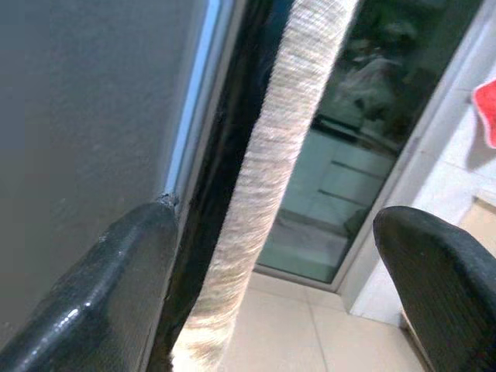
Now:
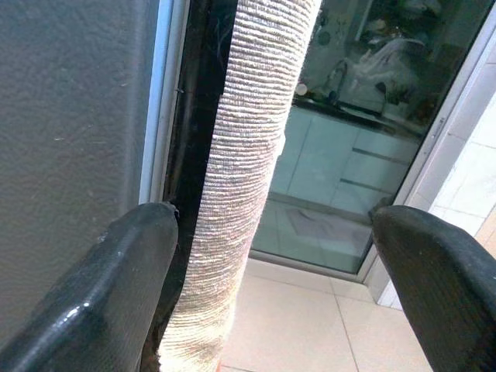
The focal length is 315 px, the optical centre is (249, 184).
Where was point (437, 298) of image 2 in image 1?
on the gripper
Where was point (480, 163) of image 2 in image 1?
[448, 181]
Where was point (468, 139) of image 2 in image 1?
[439, 158]
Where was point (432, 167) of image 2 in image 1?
[406, 183]
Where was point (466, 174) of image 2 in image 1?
[436, 191]
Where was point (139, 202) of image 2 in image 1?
hidden
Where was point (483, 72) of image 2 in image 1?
[453, 97]
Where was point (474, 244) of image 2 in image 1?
on the gripper
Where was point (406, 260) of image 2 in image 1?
on the gripper
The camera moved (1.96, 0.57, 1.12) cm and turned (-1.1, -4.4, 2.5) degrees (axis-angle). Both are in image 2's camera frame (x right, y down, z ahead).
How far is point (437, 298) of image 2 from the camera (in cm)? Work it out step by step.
Match in image 1: it moves with the camera, so can't triangulate
Depth ≈ 6.8 cm
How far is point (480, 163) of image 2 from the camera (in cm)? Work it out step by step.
Match in image 1: (448, 181)
Lens distortion: small
With the camera's turn undone = (448, 181) rotated by (1.1, 4.4, -2.5) degrees = (483, 165)
Disparity in x = 483 − 480 = 3 px, too small to triangulate
Depth ≈ 98.9 cm
